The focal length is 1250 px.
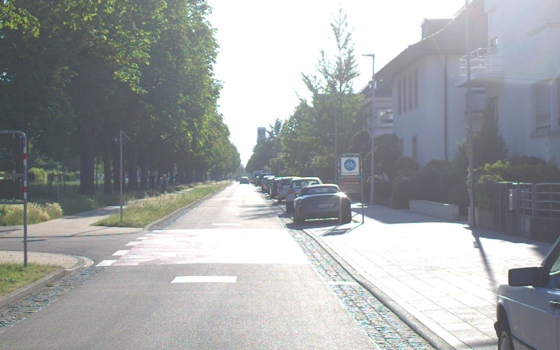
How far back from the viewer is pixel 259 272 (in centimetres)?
2048

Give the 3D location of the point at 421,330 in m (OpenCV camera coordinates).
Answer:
(1.47, 1.60, 13.00)

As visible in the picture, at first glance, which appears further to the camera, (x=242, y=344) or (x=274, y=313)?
(x=274, y=313)

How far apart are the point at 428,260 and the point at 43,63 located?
100.0 feet

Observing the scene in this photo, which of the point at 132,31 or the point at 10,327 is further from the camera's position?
the point at 132,31

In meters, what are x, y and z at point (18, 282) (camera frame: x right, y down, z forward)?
(-3.72, 1.51, 17.72)

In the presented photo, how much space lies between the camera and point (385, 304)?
15.6 m

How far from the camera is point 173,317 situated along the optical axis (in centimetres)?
1370

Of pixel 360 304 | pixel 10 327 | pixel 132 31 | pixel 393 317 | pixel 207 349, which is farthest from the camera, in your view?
pixel 132 31

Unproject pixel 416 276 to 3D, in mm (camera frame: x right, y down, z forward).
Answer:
(2083, 1540, 19097)

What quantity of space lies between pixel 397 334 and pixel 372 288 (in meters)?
5.32

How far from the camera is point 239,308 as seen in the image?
578 inches

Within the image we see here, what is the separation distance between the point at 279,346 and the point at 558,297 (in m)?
4.55

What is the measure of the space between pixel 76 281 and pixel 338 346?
8761 millimetres

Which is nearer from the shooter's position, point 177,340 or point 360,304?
point 177,340

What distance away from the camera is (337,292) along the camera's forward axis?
1712 cm

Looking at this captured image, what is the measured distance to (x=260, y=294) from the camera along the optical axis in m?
16.6

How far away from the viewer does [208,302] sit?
15477 mm

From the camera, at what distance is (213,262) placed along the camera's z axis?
73.9 feet

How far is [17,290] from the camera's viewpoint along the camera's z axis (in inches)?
655

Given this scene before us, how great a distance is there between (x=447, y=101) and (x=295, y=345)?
5294 cm

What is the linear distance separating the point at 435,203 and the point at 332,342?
32.5 m

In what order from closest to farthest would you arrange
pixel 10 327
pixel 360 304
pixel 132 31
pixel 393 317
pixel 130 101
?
1. pixel 10 327
2. pixel 393 317
3. pixel 360 304
4. pixel 132 31
5. pixel 130 101
